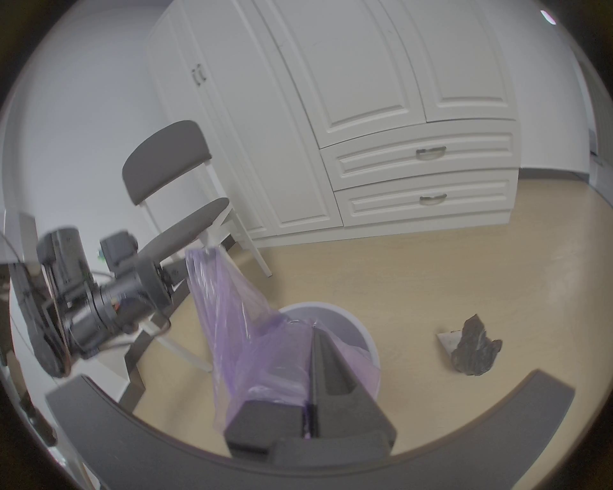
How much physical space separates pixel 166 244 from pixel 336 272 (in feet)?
1.905

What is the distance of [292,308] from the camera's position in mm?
291

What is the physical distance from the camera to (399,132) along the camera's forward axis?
0.448 meters

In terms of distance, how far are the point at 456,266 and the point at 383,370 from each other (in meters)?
0.421

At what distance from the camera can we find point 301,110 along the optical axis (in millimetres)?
511

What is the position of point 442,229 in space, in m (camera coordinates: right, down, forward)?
(0.606, -0.071, 0.606)

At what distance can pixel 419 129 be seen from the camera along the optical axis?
41.3 cm

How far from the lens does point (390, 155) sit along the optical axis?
507 mm

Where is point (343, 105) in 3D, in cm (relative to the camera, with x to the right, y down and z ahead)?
(12.6, -48.5, 45.8)

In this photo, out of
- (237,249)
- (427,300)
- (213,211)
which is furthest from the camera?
(237,249)

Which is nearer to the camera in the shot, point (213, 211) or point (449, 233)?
point (213, 211)

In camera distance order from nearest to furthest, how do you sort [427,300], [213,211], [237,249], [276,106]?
[213,211], [427,300], [276,106], [237,249]

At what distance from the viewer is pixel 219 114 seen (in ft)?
1.950

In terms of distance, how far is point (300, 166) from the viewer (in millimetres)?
661

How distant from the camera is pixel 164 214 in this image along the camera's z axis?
2.858 ft

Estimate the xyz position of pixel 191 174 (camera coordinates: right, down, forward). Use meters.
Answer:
(-0.760, -0.467, 0.902)

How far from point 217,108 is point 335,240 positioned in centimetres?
88.4

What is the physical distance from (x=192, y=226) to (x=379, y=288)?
22.07 inches

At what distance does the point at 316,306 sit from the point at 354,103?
0.628 meters

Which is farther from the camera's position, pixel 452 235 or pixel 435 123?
pixel 452 235

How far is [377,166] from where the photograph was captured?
0.550 m

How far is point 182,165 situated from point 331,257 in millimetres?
729

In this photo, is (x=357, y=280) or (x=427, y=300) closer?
(x=427, y=300)
